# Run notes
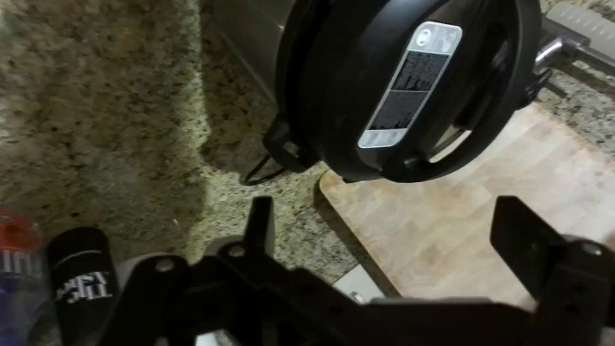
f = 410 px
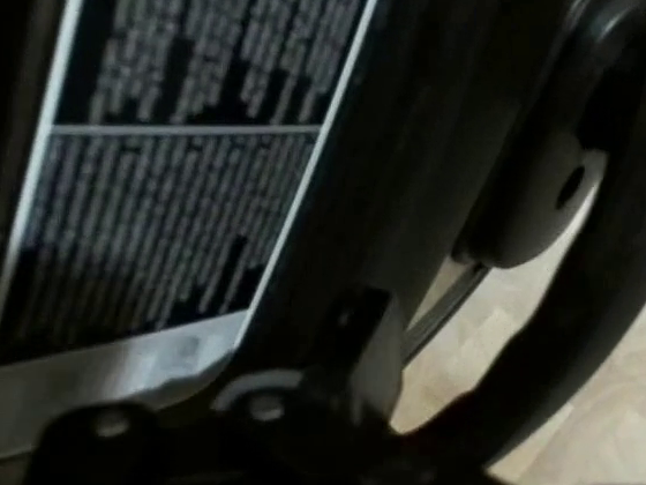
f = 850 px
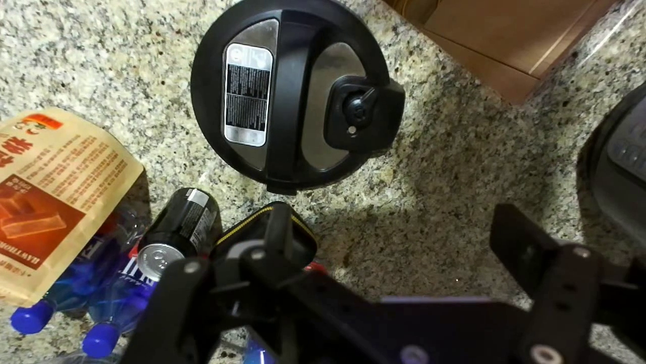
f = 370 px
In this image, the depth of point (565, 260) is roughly 4 in.
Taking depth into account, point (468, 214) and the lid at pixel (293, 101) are 12 in apart.
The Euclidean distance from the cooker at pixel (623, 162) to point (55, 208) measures 23 in.
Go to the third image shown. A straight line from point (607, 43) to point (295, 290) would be 20 in long.
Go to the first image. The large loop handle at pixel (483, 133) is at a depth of 12 in.
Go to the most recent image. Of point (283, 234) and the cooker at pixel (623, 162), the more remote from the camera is the cooker at pixel (623, 162).
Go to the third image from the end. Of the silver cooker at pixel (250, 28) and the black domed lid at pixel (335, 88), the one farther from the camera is the silver cooker.
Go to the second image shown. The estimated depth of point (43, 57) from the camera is 4 in.
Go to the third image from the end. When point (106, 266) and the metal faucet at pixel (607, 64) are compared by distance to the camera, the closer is point (106, 266).
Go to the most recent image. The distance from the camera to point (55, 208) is 14 in.
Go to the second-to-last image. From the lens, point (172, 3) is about 4 in away.
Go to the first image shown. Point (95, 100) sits 17 in from the camera.
